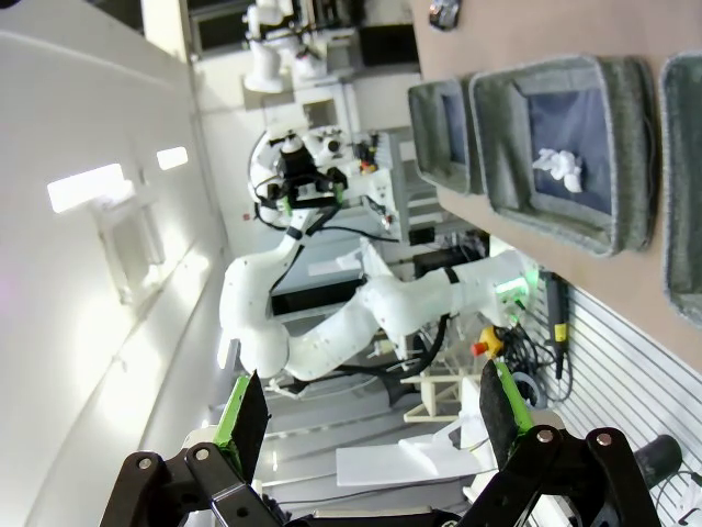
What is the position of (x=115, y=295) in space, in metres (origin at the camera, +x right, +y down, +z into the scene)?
(-1.692, 0.160, 2.560)

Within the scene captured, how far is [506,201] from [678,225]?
35.3cm

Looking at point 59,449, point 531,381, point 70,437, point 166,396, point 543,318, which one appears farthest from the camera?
point 166,396

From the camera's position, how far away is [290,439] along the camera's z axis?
148.70 inches

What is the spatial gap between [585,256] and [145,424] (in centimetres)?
290.0

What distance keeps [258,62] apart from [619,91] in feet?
6.425

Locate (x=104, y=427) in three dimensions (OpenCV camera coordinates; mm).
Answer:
(-1486, 930, 1989)

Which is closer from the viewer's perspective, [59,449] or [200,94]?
[59,449]

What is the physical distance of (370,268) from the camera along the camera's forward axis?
2876mm

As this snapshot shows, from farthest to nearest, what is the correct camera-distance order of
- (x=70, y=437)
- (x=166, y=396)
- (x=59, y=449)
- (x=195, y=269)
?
(x=195, y=269), (x=166, y=396), (x=70, y=437), (x=59, y=449)

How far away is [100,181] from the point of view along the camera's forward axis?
2.594 metres

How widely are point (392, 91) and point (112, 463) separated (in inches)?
184.33

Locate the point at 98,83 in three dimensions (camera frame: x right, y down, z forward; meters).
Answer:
(-2.137, -1.605, 2.659)

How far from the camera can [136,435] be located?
231.8cm

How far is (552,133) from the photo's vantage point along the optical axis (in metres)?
0.507

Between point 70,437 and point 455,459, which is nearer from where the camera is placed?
point 455,459

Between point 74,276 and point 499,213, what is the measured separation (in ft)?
8.022

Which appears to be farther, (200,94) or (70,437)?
(200,94)

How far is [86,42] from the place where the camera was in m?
2.403

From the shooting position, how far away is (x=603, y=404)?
2.254 ft

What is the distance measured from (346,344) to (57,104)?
2640 mm

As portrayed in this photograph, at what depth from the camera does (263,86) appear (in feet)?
6.485

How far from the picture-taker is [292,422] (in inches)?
155.39
